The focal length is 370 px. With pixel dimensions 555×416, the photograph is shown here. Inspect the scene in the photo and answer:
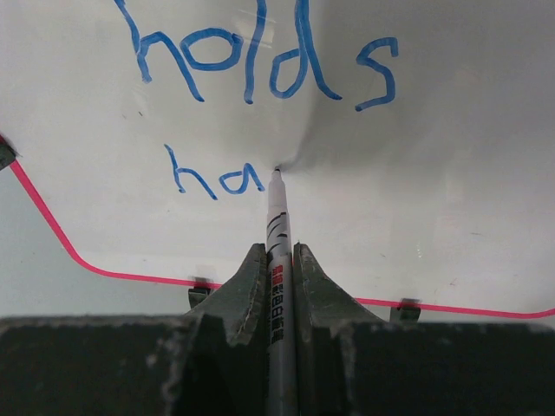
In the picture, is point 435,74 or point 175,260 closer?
point 435,74

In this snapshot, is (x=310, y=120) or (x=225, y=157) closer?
(x=310, y=120)

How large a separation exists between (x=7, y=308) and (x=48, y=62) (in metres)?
0.248

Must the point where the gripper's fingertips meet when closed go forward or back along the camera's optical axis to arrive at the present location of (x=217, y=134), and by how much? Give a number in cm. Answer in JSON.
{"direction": "forward", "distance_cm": 2.8}

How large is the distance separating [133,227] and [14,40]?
11.8 cm

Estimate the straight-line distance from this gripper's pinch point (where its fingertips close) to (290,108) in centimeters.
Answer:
6.3

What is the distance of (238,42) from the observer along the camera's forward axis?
0.473 ft

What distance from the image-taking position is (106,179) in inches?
8.22

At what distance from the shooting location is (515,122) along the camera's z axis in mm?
155

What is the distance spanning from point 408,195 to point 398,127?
0.043 meters

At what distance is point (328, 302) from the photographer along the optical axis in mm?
86

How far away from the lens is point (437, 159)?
17.3 centimetres

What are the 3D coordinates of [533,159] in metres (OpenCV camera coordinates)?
(0.117, -0.022, 0.166)

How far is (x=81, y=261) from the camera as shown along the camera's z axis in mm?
273

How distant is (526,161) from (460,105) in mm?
47

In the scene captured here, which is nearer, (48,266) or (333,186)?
(333,186)

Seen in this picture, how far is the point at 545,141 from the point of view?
0.159m

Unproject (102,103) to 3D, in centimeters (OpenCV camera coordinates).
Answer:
(-8.0, -4.8, 17.2)

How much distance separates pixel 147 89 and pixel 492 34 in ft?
0.452

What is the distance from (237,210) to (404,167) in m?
0.094

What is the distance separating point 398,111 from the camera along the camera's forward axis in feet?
0.516

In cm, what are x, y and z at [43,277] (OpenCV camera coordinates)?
(-19.4, 5.8, 31.1)

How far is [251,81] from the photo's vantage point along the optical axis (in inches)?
6.11

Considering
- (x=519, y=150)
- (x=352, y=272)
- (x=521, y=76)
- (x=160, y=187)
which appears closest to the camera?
(x=521, y=76)

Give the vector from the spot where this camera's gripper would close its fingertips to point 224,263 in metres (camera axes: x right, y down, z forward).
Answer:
(-0.038, 0.020, 0.106)

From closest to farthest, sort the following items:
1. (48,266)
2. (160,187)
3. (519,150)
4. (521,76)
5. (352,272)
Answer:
(521,76) < (519,150) < (160,187) < (352,272) < (48,266)

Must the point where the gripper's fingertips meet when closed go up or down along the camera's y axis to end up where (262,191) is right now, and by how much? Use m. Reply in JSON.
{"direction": "up", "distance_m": 0.027}
